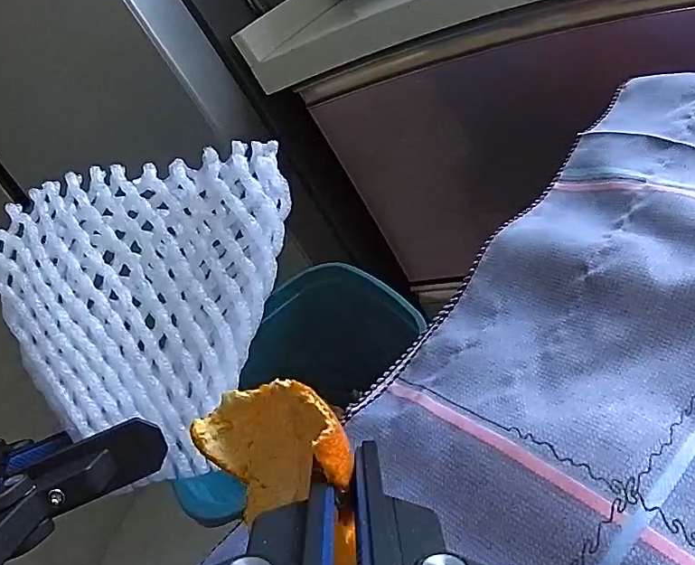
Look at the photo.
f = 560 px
| the spot at pixel (31, 428) depth from viewpoint (centimetres) | 120.0 |
| the spot at pixel (239, 92) depth (from camera) (centimetres) | 61.7 |
| viewer distance to the spot at pixel (402, 481) (centimetres) | 19.7 |
| the spot at pixel (107, 560) z distance from camera (centimetres) | 130.4 |
| farther object (the spot at pixel (668, 306) | the spot at pixel (358, 420)) | spot at pixel (358, 420) |
| the spot at pixel (440, 510) depth estimate (centimetres) | 18.0 |
